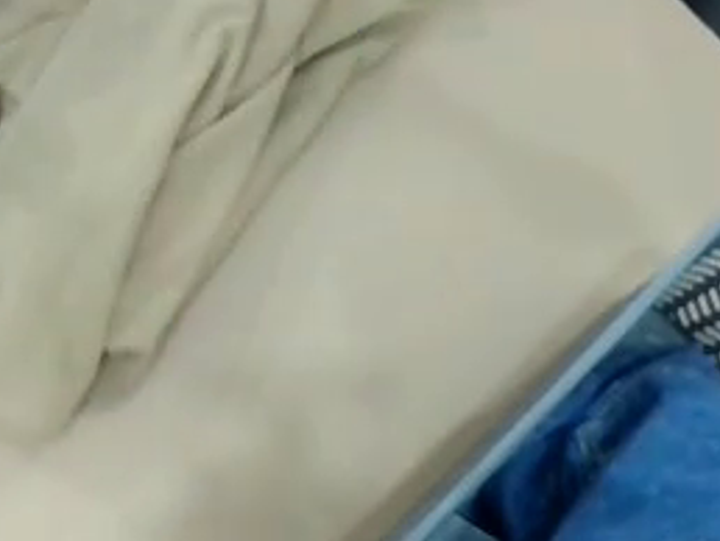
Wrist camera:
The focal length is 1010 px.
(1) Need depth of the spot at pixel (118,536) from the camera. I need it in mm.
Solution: Roughly 459 millimetres
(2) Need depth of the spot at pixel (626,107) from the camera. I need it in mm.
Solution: Roughly 527 millimetres
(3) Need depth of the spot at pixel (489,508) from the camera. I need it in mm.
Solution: Roughly 443 millimetres
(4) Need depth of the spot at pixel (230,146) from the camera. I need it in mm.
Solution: Roughly 450 millimetres
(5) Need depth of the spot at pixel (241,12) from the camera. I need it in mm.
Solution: Roughly 458 millimetres
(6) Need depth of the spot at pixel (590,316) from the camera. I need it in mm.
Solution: Roughly 501 millimetres
